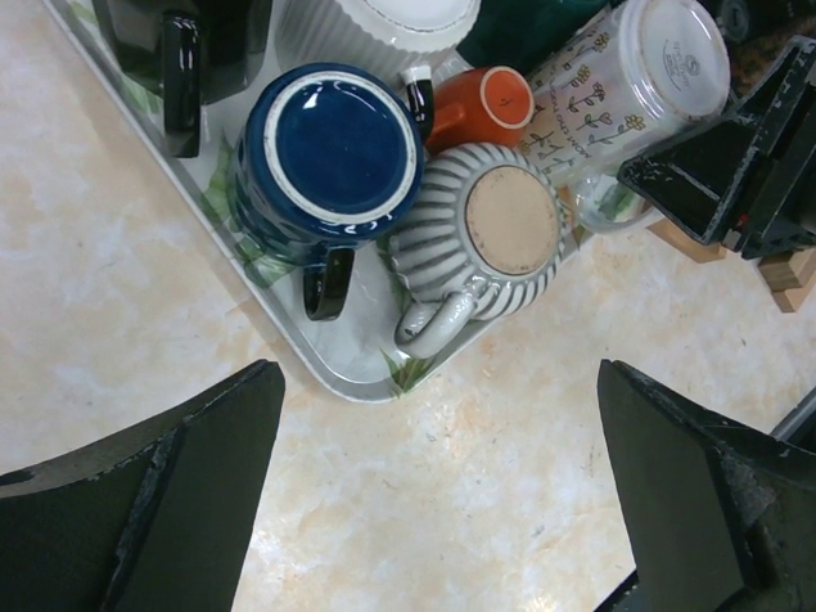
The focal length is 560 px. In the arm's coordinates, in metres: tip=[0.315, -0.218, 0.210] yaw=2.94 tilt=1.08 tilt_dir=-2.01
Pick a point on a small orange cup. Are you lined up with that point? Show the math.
Small orange cup: pixel (482, 103)
Where the gripper would land, going straight down: (300, 385)
Gap right in the image ≈ 0.083 m
Gap up in the image ≈ 0.160 m
Image right, in the arm's axes = (cos(yaw), sin(yaw)) = (cos(2.94), sin(2.94)) = (-0.980, 0.200)
Image up, in the arm's axes = (-sin(yaw), cos(yaw)) = (-0.200, -0.980)
Move = gap right · image right + gap up · image up = 0.083 · (-0.980, 0.200) + 0.160 · (-0.200, -0.980) = (-0.113, -0.140) m
Goal = tip + move = (0.315, -0.218) + (-0.113, -0.140) = (0.202, -0.358) m
Length of the move = √((-0.113)² + (-0.140)²) = 0.180 m
Lined up (within 0.02 m)? 0.180 ≥ 0.02, so no
